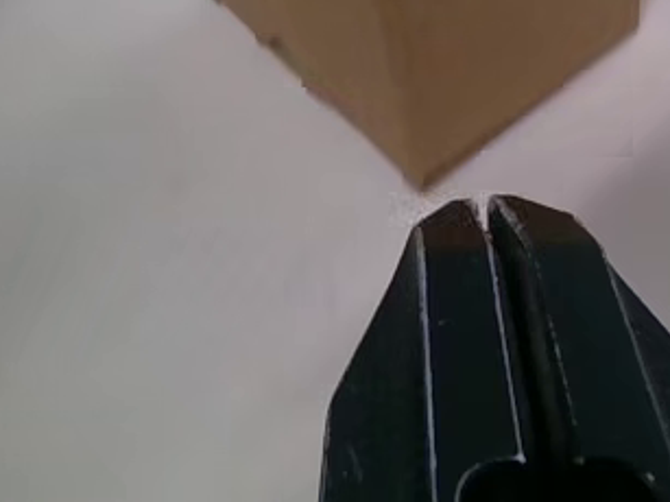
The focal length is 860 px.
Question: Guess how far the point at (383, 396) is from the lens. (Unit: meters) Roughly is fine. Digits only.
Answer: 0.07

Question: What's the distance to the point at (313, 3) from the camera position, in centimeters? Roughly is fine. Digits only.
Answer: 17

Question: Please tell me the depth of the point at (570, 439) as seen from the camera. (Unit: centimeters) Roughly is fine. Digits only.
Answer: 6

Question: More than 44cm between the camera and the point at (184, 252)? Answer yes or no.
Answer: no

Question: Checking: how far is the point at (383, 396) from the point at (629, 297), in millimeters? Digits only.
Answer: 22

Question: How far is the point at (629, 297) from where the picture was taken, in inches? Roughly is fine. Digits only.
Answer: 3

